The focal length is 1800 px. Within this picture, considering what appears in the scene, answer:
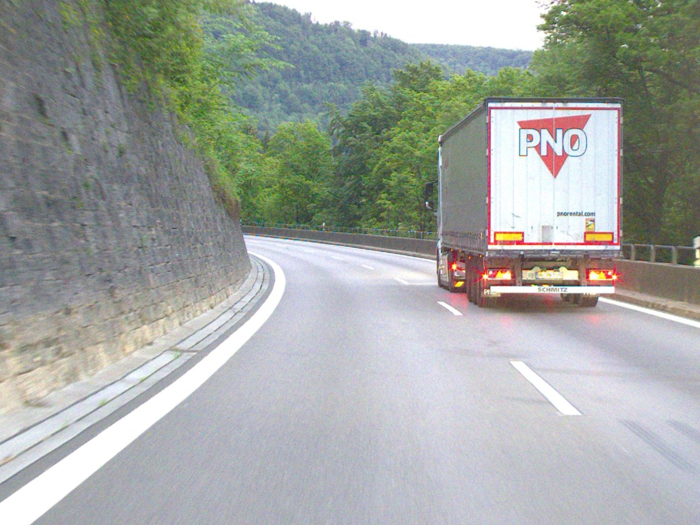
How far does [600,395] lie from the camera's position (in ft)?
55.5

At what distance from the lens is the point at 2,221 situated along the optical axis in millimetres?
15323

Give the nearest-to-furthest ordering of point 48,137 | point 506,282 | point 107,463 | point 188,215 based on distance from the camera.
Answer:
1. point 107,463
2. point 48,137
3. point 188,215
4. point 506,282

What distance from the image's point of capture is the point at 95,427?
14.0 meters

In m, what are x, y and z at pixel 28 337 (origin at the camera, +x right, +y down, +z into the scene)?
(-2.69, 0.63, 15.18)

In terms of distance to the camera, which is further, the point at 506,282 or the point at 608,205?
the point at 506,282

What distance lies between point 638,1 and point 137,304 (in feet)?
131

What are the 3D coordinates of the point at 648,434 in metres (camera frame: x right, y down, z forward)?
(2.26, 1.30, 13.64)

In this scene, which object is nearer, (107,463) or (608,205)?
(107,463)

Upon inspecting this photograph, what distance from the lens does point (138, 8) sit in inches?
1096

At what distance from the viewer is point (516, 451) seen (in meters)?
12.5

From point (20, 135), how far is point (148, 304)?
6.07m

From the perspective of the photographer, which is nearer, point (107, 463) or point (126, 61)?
point (107, 463)

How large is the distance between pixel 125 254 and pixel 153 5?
7.57 metres

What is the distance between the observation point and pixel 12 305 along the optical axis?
48.7 ft

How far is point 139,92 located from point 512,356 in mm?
8401

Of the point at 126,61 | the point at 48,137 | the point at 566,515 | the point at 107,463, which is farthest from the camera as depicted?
the point at 126,61

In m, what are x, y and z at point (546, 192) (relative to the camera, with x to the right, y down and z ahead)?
(3.57, -1.25, 32.56)

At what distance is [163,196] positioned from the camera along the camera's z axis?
1090 inches

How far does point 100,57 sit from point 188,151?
10387 millimetres

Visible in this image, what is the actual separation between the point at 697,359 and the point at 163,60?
46.4 ft

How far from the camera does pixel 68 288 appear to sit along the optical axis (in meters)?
17.6

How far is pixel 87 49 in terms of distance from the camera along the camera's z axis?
2273cm
